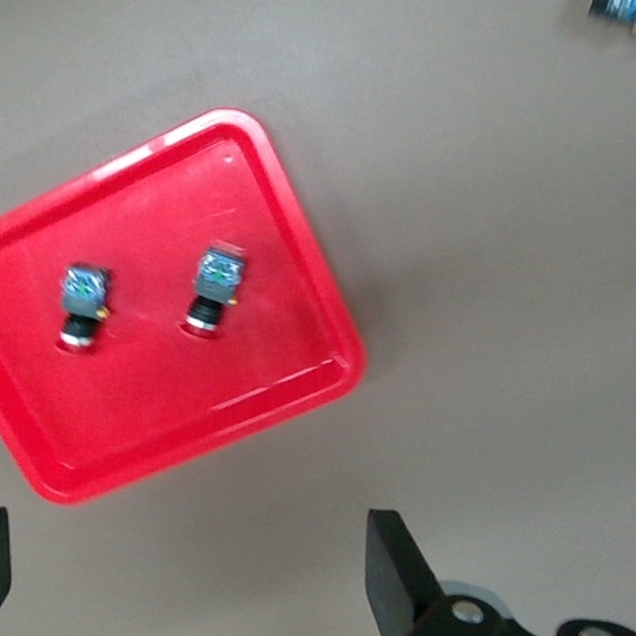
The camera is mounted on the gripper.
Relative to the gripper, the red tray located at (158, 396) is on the left.
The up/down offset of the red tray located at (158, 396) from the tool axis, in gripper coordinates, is 2.6 inches down.
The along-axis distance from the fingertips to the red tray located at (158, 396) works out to 15.5 inches.
